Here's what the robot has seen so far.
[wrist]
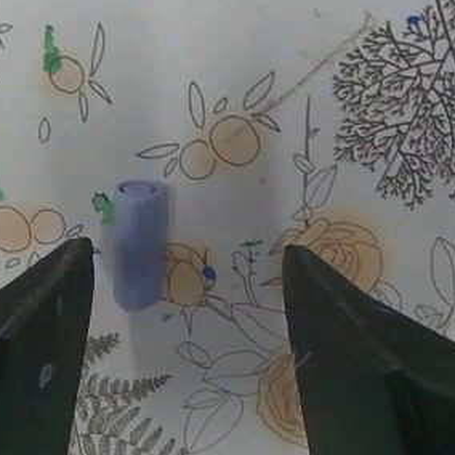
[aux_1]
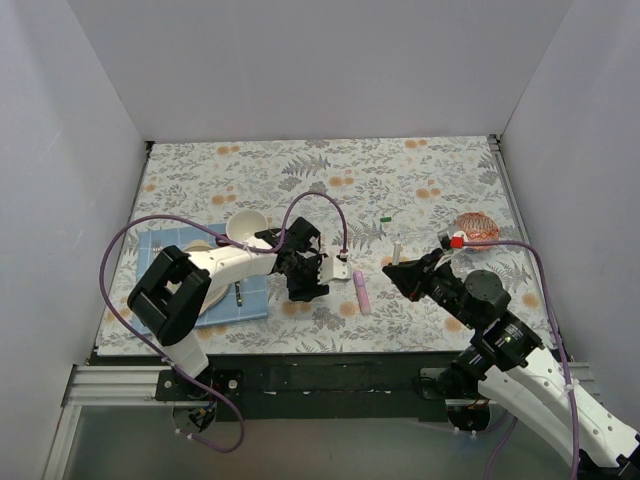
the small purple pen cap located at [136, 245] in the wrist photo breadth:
15 millimetres.
